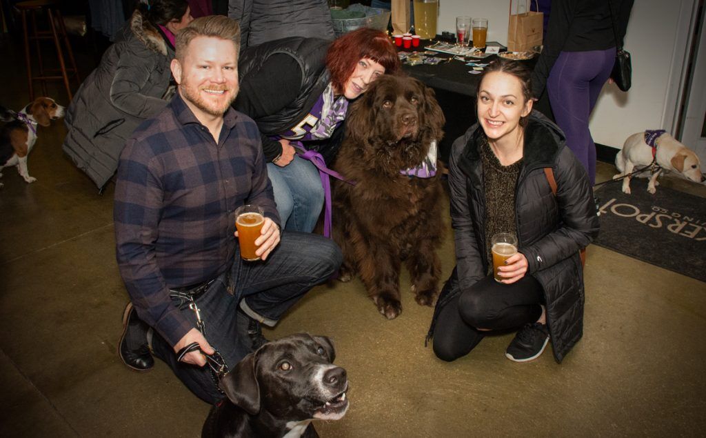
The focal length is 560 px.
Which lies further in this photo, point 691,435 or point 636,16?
point 636,16

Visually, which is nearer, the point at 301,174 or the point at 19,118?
the point at 301,174

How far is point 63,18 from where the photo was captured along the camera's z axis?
663 cm

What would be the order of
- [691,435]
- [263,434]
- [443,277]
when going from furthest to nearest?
1. [443,277]
2. [691,435]
3. [263,434]

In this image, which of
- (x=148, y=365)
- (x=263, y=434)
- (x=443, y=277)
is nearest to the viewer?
(x=263, y=434)

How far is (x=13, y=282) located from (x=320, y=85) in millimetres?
2038

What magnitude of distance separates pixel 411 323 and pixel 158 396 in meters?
1.24

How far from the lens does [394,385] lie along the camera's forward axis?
2.43 metres

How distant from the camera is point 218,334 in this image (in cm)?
219

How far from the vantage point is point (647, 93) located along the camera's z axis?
4184mm

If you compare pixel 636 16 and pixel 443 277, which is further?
pixel 636 16

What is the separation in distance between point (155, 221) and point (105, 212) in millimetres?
2208

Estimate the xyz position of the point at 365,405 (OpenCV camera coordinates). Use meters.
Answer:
(0.05, 0.77, 2.33)

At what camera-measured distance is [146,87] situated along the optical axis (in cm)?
348

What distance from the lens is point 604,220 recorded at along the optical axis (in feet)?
12.1

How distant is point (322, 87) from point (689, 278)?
2224 mm

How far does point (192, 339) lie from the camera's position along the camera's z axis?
194 cm

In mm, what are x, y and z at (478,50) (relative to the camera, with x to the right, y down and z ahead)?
(972, -1313, 4367)

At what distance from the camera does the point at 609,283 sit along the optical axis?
306 cm

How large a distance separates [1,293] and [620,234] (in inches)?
142

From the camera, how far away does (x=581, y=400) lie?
233 cm

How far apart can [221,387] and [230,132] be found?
98cm

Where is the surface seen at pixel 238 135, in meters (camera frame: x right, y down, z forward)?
(-0.45, -0.33, 2.20)
